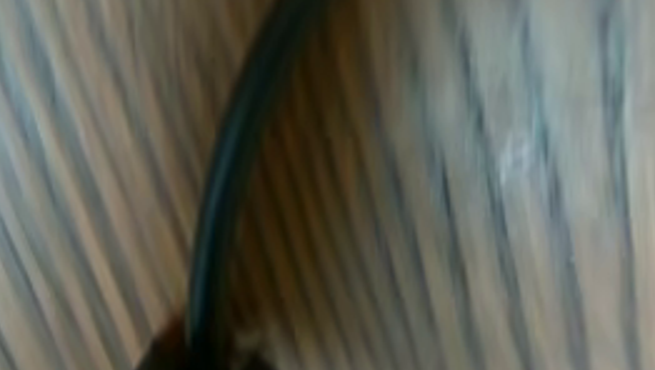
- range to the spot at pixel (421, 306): 9.5 centimetres
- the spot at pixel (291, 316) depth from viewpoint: 9.3 centimetres
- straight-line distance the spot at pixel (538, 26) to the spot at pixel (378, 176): 2.1 centimetres
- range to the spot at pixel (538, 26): 8.0 centimetres
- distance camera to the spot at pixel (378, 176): 8.6 centimetres
